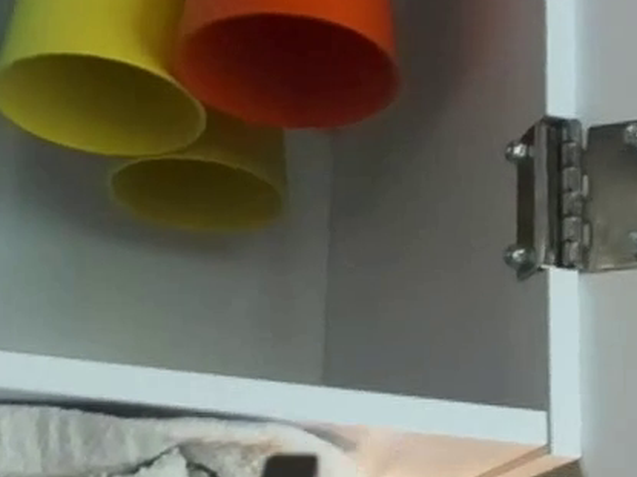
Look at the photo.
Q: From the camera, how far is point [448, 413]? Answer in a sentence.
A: Point [448, 413] is at a depth of 27 cm.
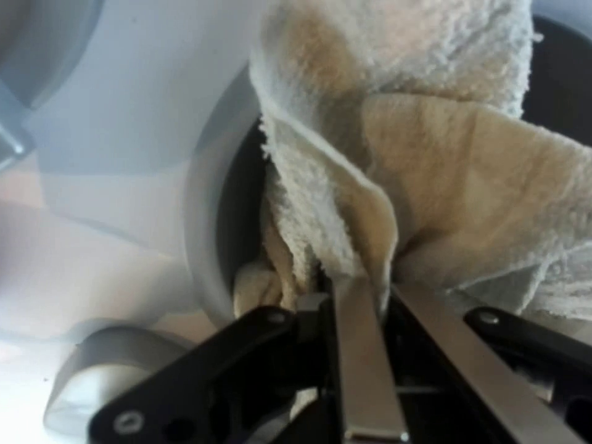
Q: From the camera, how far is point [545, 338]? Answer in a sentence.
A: Point [545, 338] is at a depth of 12 cm.
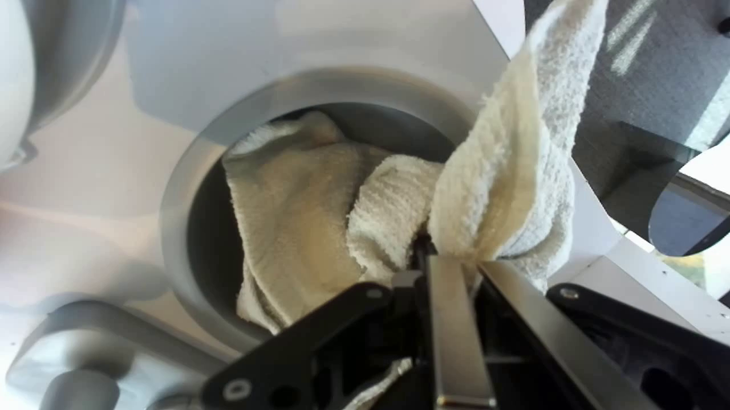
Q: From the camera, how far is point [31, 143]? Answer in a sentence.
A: Point [31, 143] is at a depth of 14 cm.
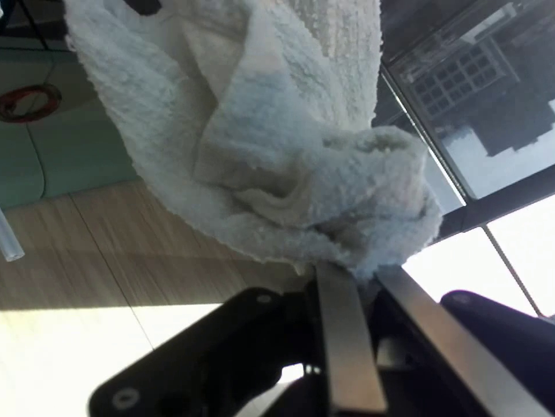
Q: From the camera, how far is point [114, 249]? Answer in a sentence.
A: Point [114, 249] is at a depth of 273 cm.
